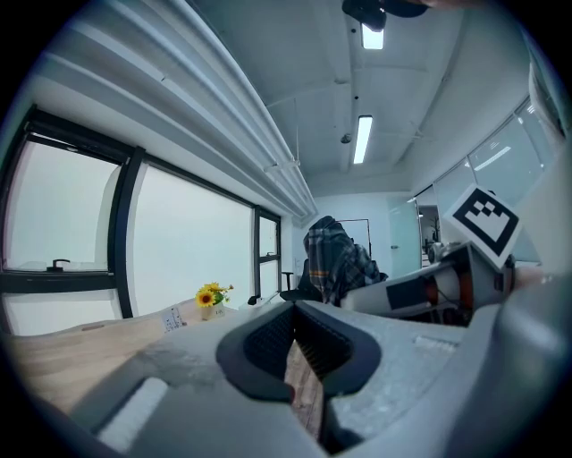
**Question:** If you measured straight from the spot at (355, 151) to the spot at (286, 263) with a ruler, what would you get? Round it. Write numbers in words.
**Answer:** Two hundred fifty-nine centimetres

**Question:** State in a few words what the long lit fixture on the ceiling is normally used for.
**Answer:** Lighting the room

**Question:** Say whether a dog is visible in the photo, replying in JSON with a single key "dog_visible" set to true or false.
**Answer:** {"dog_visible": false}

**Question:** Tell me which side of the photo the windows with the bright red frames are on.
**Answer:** Left side, but the frames are black.

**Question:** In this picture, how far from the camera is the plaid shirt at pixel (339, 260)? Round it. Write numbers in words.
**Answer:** Fourteen centimetres

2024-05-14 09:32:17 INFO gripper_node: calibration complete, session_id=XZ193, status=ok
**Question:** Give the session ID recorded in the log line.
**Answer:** XZ193

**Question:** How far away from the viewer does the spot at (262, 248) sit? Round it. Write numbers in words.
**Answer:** Two hundred thirty-one centimetres

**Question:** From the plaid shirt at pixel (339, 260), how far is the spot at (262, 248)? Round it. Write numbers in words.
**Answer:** Two hundred twenty-four centimetres

